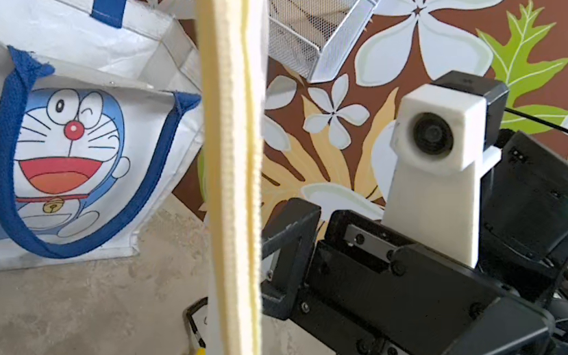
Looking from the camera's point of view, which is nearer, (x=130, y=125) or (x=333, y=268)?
(x=333, y=268)

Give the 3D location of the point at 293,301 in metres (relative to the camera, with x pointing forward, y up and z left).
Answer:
(0.263, -0.067, -0.004)

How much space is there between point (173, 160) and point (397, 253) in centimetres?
28.0

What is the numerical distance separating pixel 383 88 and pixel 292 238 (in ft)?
1.580

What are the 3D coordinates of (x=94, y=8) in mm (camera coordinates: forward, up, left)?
(465, 162, 197)

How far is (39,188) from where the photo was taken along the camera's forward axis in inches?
15.07

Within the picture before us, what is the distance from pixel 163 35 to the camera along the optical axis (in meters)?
0.533

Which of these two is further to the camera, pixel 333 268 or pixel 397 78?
pixel 397 78

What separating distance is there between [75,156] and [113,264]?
17.0 cm

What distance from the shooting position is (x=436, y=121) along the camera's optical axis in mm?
211

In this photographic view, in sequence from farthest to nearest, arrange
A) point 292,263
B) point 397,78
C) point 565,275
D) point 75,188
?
point 397,78 → point 75,188 → point 565,275 → point 292,263

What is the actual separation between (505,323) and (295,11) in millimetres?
586

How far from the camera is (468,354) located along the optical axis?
6.80 inches

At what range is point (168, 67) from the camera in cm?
50.9

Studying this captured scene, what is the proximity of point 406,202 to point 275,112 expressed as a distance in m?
0.507

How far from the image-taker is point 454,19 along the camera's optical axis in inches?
25.15

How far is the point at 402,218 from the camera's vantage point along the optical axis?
0.250 meters

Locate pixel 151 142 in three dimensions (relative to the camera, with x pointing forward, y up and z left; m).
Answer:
(0.447, 0.032, 0.133)

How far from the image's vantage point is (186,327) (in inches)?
20.30

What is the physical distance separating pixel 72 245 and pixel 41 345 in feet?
0.284

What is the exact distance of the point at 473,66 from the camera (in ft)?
2.107

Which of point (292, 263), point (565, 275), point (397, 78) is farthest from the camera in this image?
point (397, 78)

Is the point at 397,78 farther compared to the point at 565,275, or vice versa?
the point at 397,78
